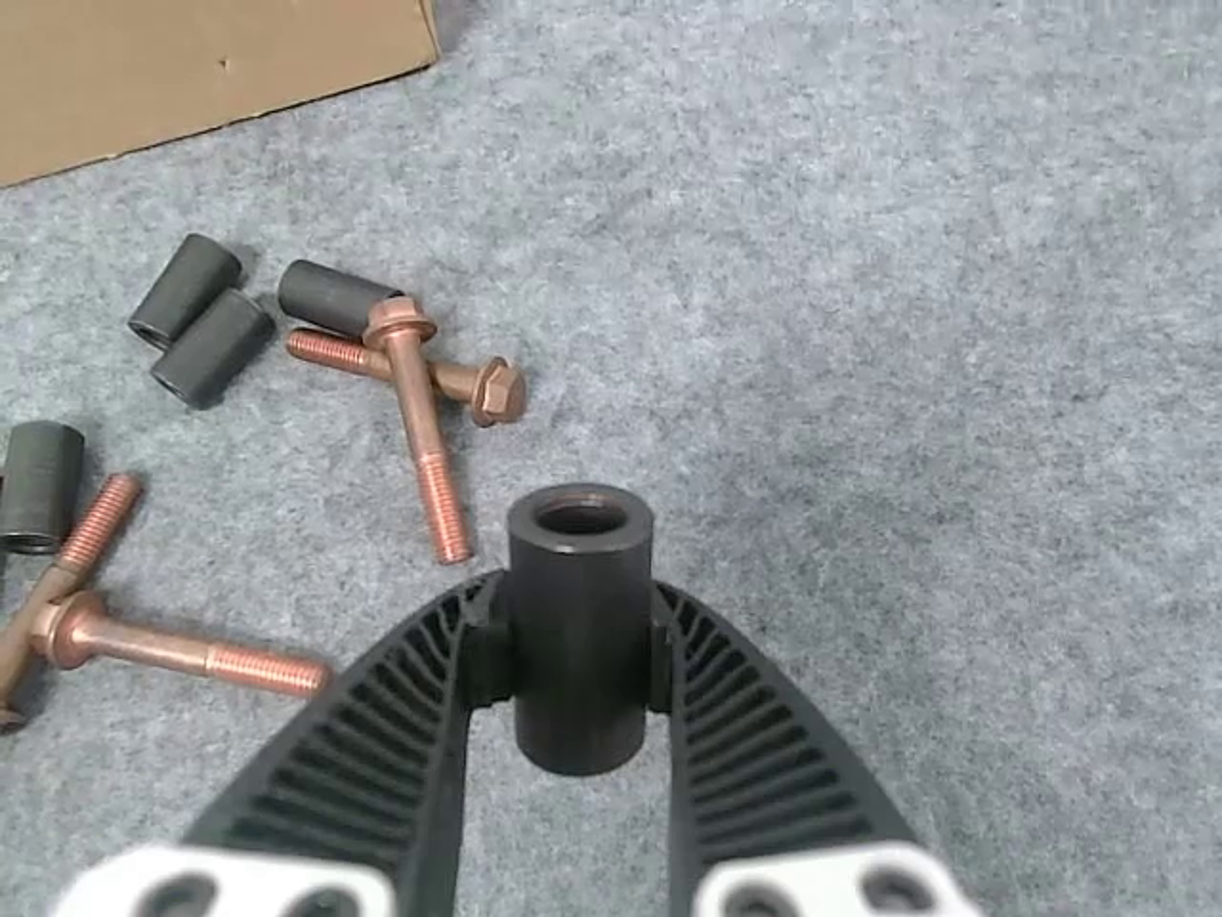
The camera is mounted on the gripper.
> Does the upright black sleeve surpass 4 cm in width? True or false?
False
> So how long's the upright black sleeve?
4.3 cm
> distance camera the upright black sleeve
11.7 cm
